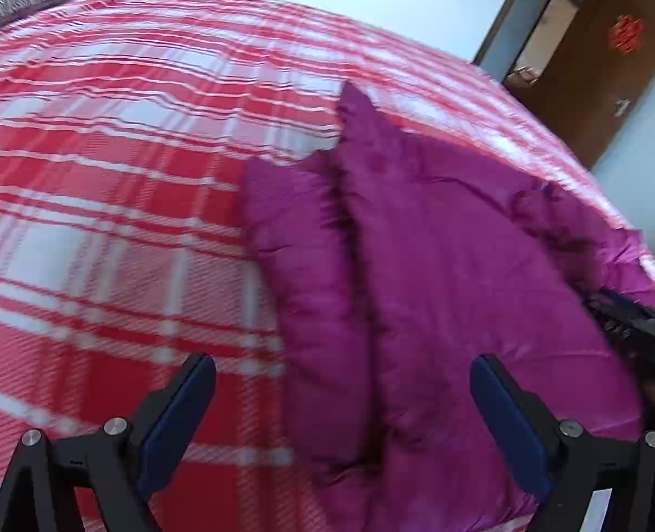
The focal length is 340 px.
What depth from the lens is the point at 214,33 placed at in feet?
1.41

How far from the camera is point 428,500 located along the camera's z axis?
0.331 ft

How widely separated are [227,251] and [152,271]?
0.04 m

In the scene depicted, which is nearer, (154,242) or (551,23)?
(154,242)

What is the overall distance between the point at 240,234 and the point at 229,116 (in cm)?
14.8

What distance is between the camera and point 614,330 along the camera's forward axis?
170 millimetres

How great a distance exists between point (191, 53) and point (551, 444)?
0.49m

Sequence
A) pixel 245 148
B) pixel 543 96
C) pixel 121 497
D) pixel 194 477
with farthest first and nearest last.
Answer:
pixel 543 96, pixel 245 148, pixel 194 477, pixel 121 497

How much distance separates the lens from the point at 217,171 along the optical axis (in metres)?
0.22

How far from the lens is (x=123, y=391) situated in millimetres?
113

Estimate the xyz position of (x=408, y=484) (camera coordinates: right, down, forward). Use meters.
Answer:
(0.029, 0.082, 0.104)

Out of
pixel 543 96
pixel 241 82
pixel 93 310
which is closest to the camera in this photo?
pixel 93 310

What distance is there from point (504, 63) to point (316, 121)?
443.1cm

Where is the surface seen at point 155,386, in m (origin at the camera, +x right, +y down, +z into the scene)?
(-0.071, 0.050, 0.120)

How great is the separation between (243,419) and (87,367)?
0.236 feet

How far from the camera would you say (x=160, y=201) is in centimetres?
18.6

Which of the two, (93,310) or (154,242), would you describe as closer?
(93,310)

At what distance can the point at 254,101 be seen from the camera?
306mm

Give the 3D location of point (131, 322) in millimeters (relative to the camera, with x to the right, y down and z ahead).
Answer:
(-90, 26, 134)

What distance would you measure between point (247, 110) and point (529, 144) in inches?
21.89

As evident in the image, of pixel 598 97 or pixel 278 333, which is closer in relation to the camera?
pixel 278 333

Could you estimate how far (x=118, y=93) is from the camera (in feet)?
0.80

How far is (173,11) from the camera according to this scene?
1.671 feet
